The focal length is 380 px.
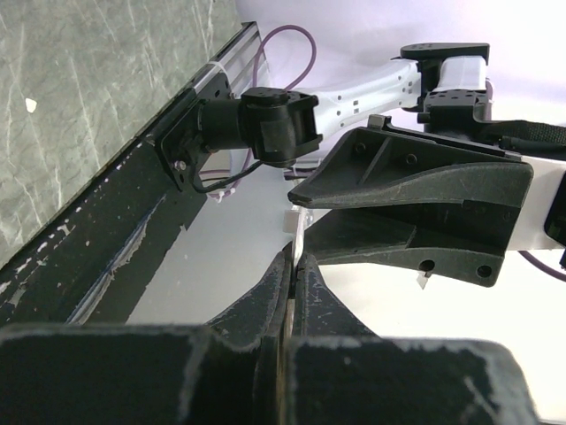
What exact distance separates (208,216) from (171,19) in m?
0.241

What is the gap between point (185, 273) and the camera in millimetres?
473

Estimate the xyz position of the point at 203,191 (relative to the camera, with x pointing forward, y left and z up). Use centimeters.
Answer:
(50.4, 10.1, 2.7)

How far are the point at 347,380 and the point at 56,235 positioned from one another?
1.087 ft

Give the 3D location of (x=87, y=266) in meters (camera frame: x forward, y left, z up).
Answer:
(0.337, 0.165, -0.046)

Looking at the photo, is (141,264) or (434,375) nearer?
(434,375)

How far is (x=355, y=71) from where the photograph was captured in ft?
2.293

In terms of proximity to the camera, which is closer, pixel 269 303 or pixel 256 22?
pixel 269 303

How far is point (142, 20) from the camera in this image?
405mm

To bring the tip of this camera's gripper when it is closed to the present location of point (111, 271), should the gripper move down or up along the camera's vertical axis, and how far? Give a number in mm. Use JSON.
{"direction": "down", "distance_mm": 35}

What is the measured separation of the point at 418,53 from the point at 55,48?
0.434m

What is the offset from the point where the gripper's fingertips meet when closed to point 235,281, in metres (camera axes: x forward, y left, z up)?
(0.457, 0.079, -0.089)

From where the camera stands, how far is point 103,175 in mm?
360

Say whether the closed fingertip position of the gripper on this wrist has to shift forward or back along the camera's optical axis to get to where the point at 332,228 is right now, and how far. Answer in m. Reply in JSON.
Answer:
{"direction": "forward", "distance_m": 0.054}

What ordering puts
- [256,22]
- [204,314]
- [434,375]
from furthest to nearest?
[256,22] > [204,314] > [434,375]

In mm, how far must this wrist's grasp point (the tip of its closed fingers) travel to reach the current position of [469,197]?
100

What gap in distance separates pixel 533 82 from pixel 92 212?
694 mm

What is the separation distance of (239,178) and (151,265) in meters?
0.226

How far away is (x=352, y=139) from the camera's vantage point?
0.214m

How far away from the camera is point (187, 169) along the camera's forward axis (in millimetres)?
466

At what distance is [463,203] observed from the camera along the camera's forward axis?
206 millimetres

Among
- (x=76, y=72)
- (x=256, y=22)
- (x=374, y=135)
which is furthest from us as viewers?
(x=256, y=22)

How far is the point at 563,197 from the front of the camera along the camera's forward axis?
0.632ft

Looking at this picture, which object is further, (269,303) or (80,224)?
(80,224)

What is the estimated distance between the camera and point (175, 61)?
46.0 cm

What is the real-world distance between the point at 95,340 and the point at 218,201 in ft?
1.725

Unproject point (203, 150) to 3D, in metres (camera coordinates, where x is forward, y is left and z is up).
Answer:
(0.499, 0.100, 0.080)
